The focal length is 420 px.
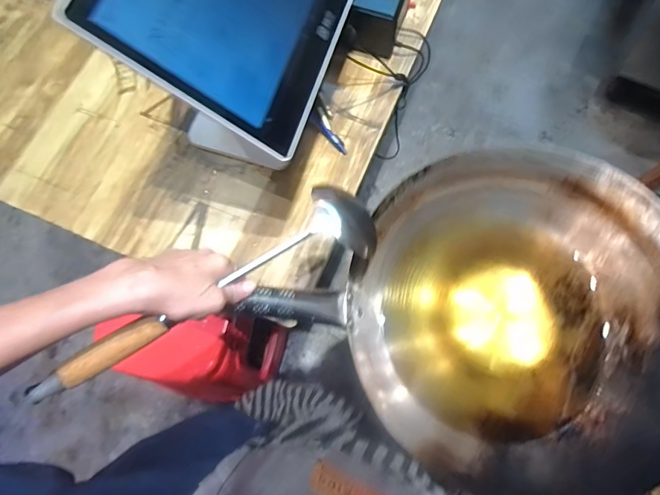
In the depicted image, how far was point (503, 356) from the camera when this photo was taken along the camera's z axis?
0.528 metres

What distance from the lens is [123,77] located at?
743 millimetres

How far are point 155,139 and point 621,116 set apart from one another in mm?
1457

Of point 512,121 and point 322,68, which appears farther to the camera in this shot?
point 512,121

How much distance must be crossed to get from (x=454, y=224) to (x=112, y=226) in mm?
516

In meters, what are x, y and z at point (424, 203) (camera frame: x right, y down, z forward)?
(0.122, -0.057, 0.545)

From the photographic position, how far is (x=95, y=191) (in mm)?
684

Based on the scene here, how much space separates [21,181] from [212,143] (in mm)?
315

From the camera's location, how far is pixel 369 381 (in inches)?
17.89

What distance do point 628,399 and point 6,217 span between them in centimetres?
161.6

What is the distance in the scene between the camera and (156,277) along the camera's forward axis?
0.348 meters

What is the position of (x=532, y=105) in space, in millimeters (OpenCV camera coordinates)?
(696, -487, 1453)

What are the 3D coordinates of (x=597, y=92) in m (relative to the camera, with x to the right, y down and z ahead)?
(0.902, -0.523, 1.426)

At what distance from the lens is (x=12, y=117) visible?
726 mm

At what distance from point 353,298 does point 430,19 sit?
556mm

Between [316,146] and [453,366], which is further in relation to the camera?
[316,146]

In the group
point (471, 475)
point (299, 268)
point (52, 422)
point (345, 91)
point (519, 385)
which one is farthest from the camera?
point (52, 422)

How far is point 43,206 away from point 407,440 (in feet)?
2.138

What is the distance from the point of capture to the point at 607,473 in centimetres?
42.8

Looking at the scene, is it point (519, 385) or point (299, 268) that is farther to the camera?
point (299, 268)

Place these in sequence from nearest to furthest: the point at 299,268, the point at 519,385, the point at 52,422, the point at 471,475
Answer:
the point at 471,475 → the point at 519,385 → the point at 299,268 → the point at 52,422

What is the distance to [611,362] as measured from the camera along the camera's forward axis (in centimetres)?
49.7

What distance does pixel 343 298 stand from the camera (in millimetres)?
479
